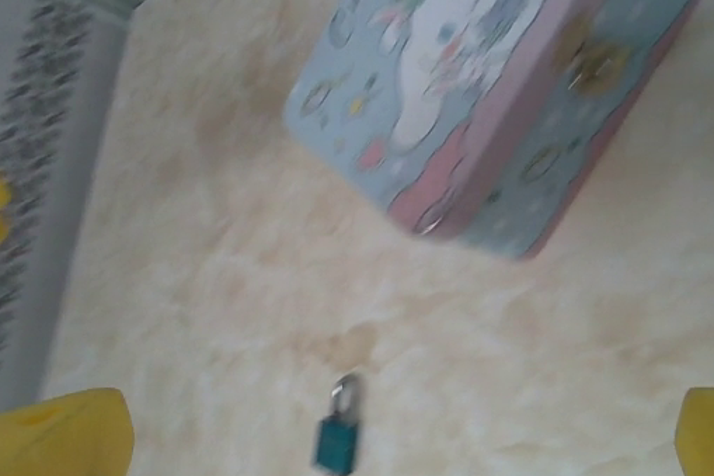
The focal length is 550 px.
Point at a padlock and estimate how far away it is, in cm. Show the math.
Pixel: (337, 437)
Edges: (333, 474), (343, 376)
Span in pixels = √((343 - 333)² + (474 - 376)²) = 99 px
True span ≈ 5.0 cm
Depth = focal length · true span / span in pixels = 550 · 5.0 / 99 = 27.8 cm
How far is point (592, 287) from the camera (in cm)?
22.8
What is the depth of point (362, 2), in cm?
25.7
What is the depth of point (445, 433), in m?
0.257
